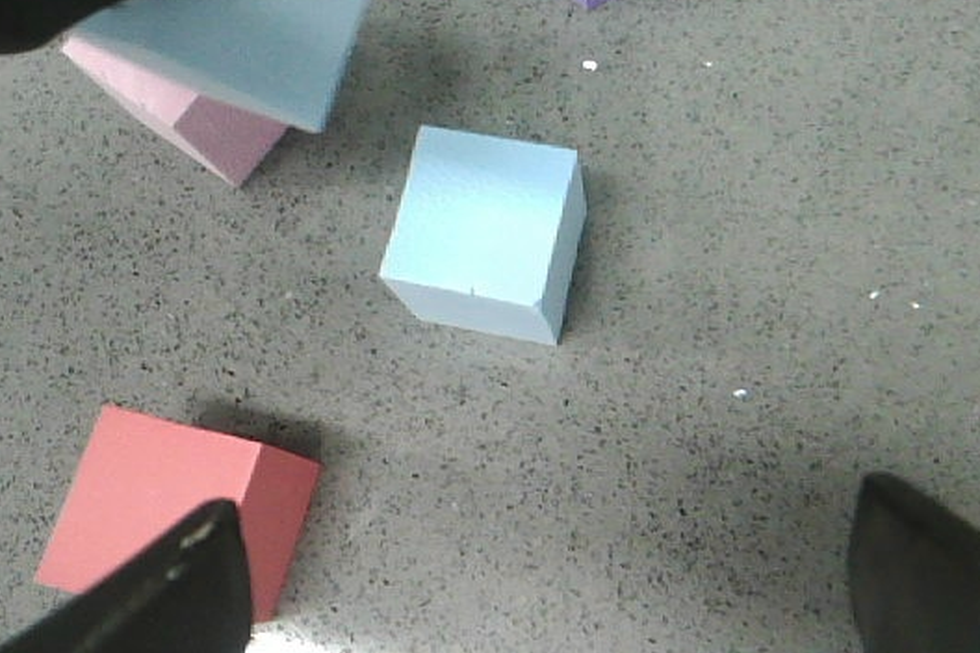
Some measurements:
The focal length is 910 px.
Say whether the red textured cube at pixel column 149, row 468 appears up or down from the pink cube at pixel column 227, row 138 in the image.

Down

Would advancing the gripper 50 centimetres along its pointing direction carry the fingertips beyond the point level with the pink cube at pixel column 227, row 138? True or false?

True

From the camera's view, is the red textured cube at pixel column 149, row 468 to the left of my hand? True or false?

True

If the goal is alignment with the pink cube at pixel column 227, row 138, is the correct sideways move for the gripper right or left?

Left

